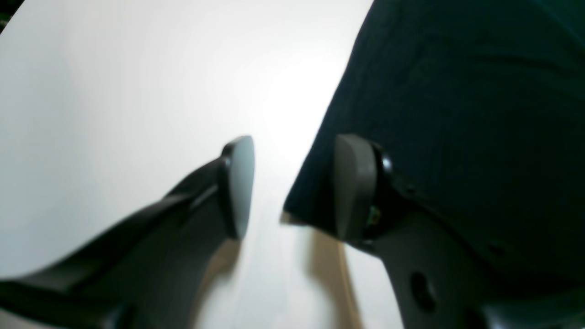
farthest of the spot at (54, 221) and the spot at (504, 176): spot at (504, 176)
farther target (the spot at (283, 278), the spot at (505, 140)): spot at (505, 140)
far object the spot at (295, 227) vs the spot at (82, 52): spot at (82, 52)
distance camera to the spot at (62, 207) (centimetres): 13
